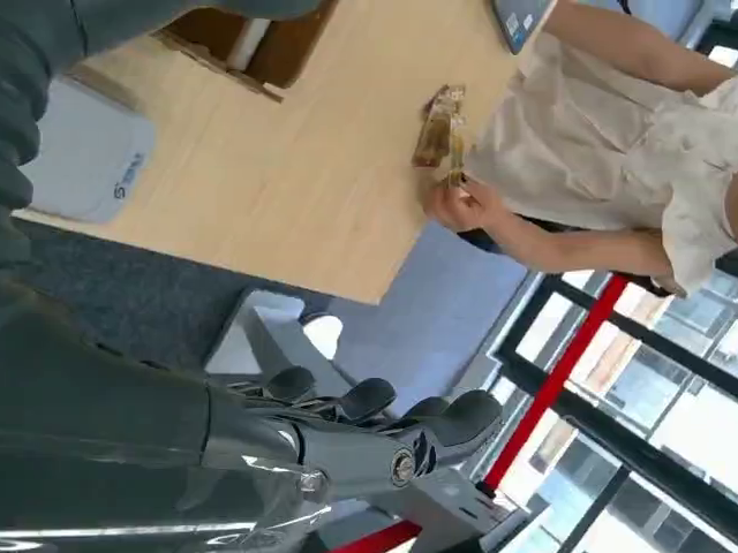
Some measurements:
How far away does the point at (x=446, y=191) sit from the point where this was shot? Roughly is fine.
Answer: 0.65m
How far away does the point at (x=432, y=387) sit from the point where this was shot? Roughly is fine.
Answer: 2.96m
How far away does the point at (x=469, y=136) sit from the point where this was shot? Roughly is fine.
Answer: 0.66m
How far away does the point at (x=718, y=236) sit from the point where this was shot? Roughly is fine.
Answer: 0.85m
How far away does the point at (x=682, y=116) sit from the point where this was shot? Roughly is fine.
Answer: 0.85m
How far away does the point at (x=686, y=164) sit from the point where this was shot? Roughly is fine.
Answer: 0.85m
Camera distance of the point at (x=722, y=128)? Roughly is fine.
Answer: 0.83m
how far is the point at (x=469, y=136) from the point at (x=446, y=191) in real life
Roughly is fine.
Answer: 0.08m
